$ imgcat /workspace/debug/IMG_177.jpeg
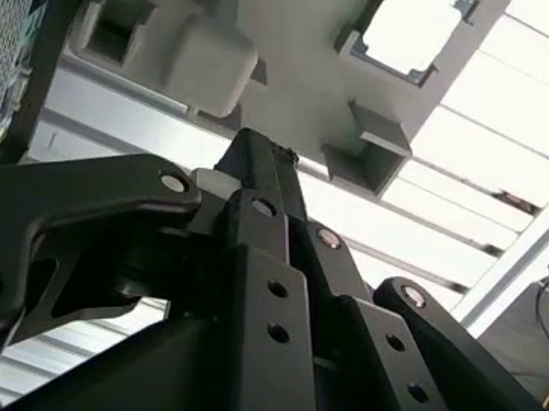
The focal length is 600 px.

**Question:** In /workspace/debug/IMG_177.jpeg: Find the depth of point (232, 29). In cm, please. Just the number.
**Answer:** 21.7

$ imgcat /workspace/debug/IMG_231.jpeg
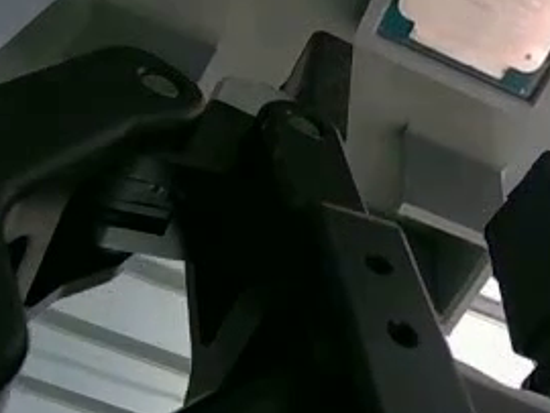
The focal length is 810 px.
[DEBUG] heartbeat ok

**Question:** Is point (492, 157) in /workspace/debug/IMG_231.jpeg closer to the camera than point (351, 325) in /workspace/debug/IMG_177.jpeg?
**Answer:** no

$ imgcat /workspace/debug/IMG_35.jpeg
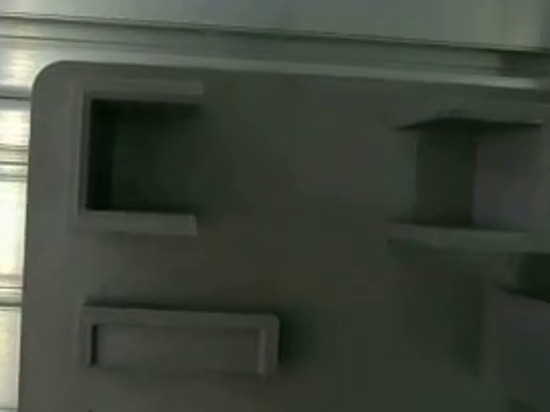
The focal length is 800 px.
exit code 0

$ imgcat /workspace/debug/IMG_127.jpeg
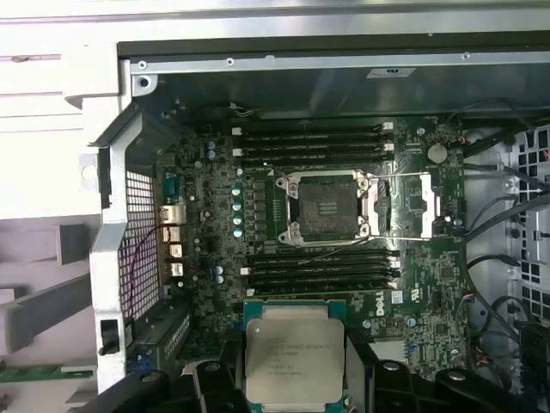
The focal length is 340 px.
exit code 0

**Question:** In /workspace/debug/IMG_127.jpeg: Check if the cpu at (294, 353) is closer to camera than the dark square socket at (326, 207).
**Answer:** yes

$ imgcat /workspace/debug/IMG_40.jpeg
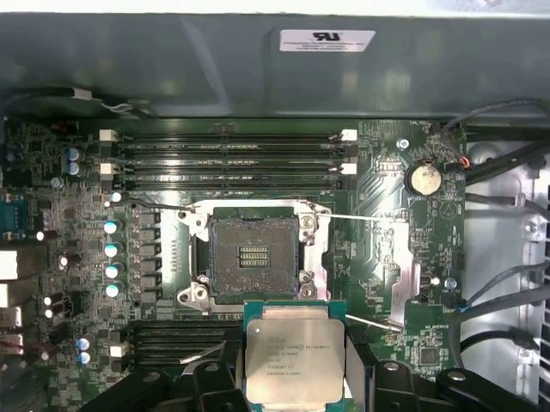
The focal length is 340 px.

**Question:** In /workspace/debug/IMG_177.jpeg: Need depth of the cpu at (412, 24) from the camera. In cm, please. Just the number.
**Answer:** 33.1

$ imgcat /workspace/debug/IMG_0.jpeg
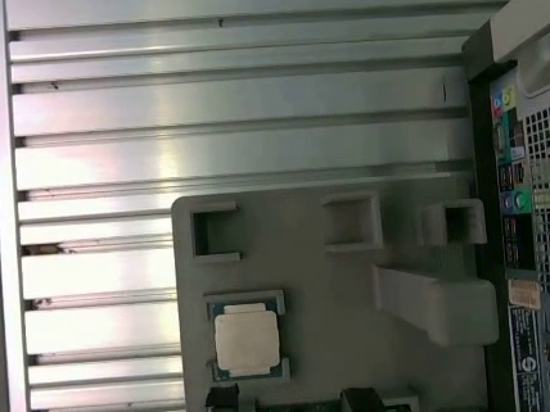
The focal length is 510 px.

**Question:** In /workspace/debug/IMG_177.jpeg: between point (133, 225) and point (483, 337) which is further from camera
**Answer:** point (483, 337)

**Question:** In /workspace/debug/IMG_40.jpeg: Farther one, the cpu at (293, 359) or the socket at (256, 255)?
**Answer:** socket

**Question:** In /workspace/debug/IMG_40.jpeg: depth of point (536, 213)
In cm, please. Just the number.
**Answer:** 24.3

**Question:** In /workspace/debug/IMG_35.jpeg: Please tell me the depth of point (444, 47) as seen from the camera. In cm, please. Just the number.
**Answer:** 25.7

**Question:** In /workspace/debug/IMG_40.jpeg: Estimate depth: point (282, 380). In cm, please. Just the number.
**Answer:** 14.2

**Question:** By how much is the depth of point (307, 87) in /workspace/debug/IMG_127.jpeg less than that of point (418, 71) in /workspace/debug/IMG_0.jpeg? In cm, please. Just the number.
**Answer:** 13.2

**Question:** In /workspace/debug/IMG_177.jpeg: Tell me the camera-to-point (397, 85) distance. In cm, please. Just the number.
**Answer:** 36.6

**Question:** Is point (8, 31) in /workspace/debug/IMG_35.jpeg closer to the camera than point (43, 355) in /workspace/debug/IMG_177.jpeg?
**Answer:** yes

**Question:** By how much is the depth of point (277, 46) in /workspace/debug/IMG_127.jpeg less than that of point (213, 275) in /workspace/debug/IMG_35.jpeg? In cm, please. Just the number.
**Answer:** 4.5

